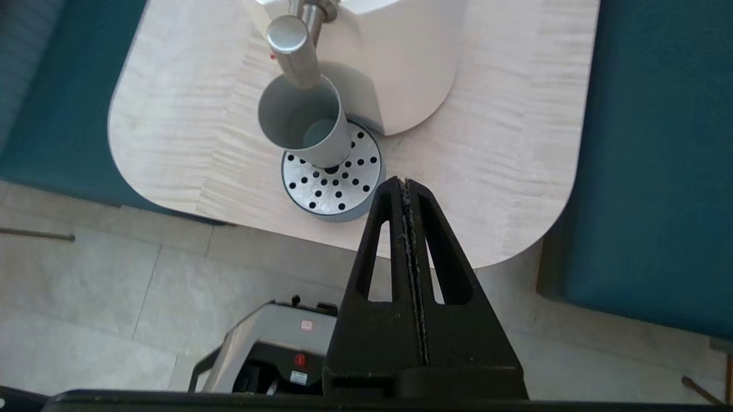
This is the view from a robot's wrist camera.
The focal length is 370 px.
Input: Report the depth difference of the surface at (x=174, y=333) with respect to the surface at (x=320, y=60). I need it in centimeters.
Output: Relative to the surface at (x=320, y=60), the surface at (x=174, y=333) is further back by 92.7 centimeters.
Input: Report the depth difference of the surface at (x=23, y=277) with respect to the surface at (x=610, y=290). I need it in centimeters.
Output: Relative to the surface at (x=610, y=290), the surface at (x=23, y=277) is further back by 71.5 centimeters.
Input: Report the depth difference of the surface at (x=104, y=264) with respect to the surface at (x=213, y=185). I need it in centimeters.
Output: Relative to the surface at (x=213, y=185), the surface at (x=104, y=264) is further back by 84.7 centimeters.
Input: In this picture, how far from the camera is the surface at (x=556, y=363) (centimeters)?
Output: The z-distance from the camera to the surface at (x=556, y=363) is 107.1 centimeters.
